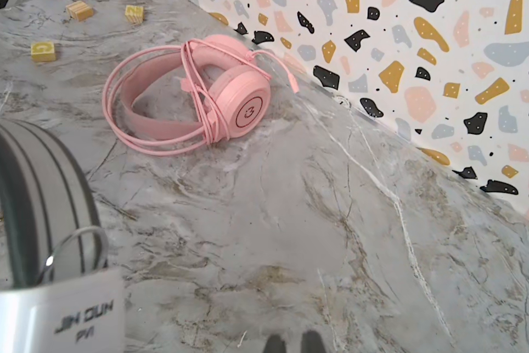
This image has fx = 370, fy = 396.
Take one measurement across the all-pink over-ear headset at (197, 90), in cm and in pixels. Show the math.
True size: about 15.2 cm
Opposite edges: (184, 43), (212, 143)
Size in the image = sqrt((212 - 184)^2 + (143 - 43)^2) = 104 px
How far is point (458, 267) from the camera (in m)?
0.508
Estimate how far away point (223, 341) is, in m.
0.384
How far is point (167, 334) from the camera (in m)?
0.377
